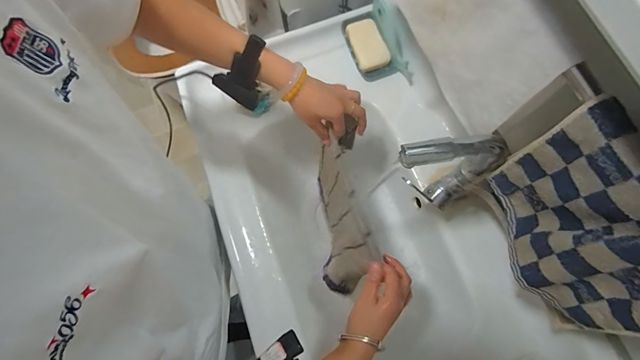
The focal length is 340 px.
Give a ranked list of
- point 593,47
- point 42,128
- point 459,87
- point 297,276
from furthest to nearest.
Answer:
point 297,276 > point 459,87 > point 593,47 > point 42,128

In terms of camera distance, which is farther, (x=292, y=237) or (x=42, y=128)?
(x=292, y=237)

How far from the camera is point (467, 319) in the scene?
1.853 ft

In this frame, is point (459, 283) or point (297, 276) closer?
point (459, 283)

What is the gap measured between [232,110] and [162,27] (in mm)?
253

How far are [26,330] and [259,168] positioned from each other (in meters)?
0.52

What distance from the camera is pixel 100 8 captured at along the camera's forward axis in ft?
1.06

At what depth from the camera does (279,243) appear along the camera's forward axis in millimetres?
672

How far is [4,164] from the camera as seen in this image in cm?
19.1

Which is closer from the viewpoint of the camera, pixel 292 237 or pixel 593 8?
pixel 593 8

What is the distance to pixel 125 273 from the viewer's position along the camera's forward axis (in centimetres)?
25.9

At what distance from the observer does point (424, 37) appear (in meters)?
0.50

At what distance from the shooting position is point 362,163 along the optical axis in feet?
2.23

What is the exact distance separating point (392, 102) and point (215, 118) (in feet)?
1.13

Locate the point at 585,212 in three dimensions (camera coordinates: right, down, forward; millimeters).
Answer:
(255, 31, 330)

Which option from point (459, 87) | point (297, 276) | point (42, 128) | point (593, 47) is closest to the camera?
point (42, 128)

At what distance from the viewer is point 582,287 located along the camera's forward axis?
0.35m

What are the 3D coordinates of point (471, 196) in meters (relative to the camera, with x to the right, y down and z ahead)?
(0.266, 0.029, 0.602)

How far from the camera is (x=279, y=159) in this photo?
0.69 meters

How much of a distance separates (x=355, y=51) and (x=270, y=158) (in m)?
0.27

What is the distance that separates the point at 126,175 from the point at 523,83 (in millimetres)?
393

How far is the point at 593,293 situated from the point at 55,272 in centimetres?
45.5

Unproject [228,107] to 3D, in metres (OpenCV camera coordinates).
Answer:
(-0.176, -0.140, 0.662)
